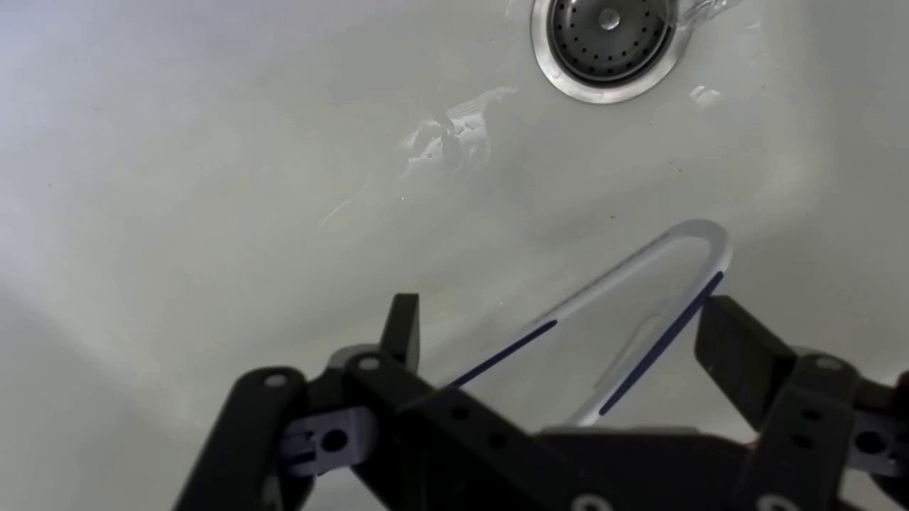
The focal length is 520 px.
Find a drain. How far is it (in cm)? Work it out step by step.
Pixel: (607, 47)
Opposite edges: (535, 51), (682, 51)
Size in pixels = 682 − 535 = 147 px
Physical size ≈ 10.4 cm
Depth = focal length × physical size ÷ size in pixels = 520 × 10.4 ÷ 147 = 36.8 cm
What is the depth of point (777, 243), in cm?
39.4
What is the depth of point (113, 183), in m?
0.430
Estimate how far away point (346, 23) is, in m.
0.363
